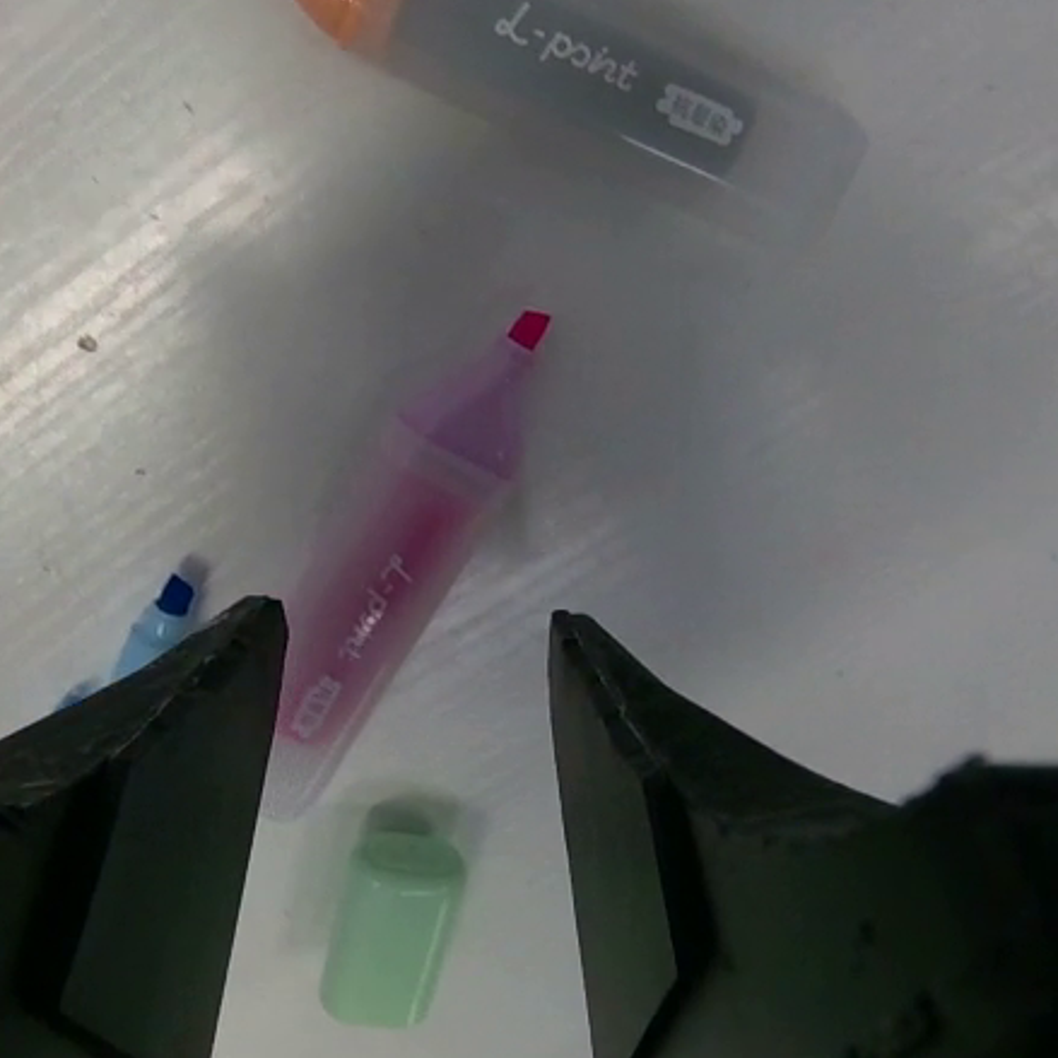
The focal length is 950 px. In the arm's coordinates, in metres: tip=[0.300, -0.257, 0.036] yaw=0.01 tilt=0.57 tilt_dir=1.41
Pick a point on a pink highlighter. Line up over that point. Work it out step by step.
Pink highlighter: at (377, 584)
Spot straight below the gripper: (405, 601)
Error right in the image: about -0.005 m
Error up in the image: about 0.003 m
Image right, in the arm's axes = (cos(yaw), sin(yaw)) = (cos(0.01), sin(0.01)) = (1.000, 0.010)
Image up, in the arm's axes = (-sin(yaw), cos(yaw)) = (-0.010, 1.000)
Move = error right * image right + error up * image up = -0.005 * (1.000, 0.010) + 0.003 * (-0.010, 1.000) = (-0.005, 0.003) m
Target = tip + move = (0.300, -0.257) + (-0.005, 0.003) = (0.295, -0.254) m
Length of the move = sqrt((-0.005)^2 + 0.003^2) = 0.006 m
Already lined up (within 0.02 m)? 0.006 < 0.02, so yes
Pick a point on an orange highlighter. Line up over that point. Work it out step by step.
Orange highlighter: at (509, 25)
Spot straight below the gripper: (405, 601)
Error right in the image: about 0.015 m
Error up in the image: about 0.088 m
Image right, in the arm's axes = (cos(yaw), sin(yaw)) = (cos(0.01), sin(0.01)) = (1.000, 0.010)
Image up, in the arm's axes = (-sin(yaw), cos(yaw)) = (-0.010, 1.000)
Move = error right * image right + error up * image up = 0.015 * (1.000, 0.010) + 0.088 * (-0.010, 1.000) = (0.014, 0.088) m
Target = tip + move = (0.300, -0.257) + (0.014, 0.088) = (0.314, -0.169) m
Length of the move = sqrt(0.014^2 + 0.088^2) = 0.089 m
Already lined up (within 0.02 m)? 0.089 >= 0.02, so no
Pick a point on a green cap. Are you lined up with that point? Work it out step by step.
Green cap: at (408, 876)
Spot straight below the gripper: (405, 601)
Error right in the image: about 0.000 m
Error up in the image: about -0.057 m
Image right, in the arm's axes = (cos(yaw), sin(yaw)) = (cos(0.01), sin(0.01)) = (1.000, 0.010)
Image up, in the arm's axes = (-sin(yaw), cos(yaw)) = (-0.010, 1.000)
Move = error right * image right + error up * image up = 0.000 * (1.000, 0.010) + (-0.057) * (-0.010, 1.000) = (0.001, -0.057) m
Target = tip + move = (0.300, -0.257) + (0.001, -0.057) = (0.301, -0.314) m
Length of the move = sqrt(0.001^2 + (-0.057)^2) = 0.057 m
Lined up (within 0.02 m)? 0.057 >= 0.02, so no
